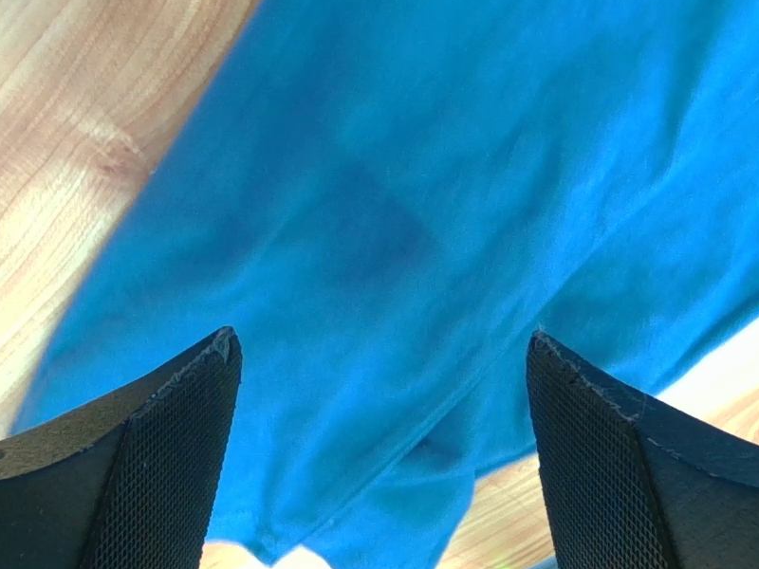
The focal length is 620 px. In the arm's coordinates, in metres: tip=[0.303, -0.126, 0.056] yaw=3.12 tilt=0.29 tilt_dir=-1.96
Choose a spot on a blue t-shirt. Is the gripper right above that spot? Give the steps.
Blue t-shirt: at (563, 125)
Going straight down, the gripper lands at: (366, 241)
Error right in the picture ≈ 0.055 m
Error up in the picture ≈ 0.035 m
Picture right, in the arm's axes = (cos(yaw), sin(yaw)) = (cos(3.12), sin(3.12)) = (-1.000, 0.022)
Picture up, in the arm's axes = (-sin(yaw), cos(yaw)) = (-0.022, -1.000)
Move = error right * picture right + error up * picture up = 0.055 * (-1.000, 0.022) + 0.035 * (-0.022, -1.000) = (-0.056, -0.034) m
Goal = tip + move = (0.303, -0.126) + (-0.056, -0.034) = (0.247, -0.160) m
Distance to move = sqrt((-0.056)^2 + (-0.034)^2) = 0.066 m
Lined up (within 0.02 m)? 0.066 >= 0.02, so no
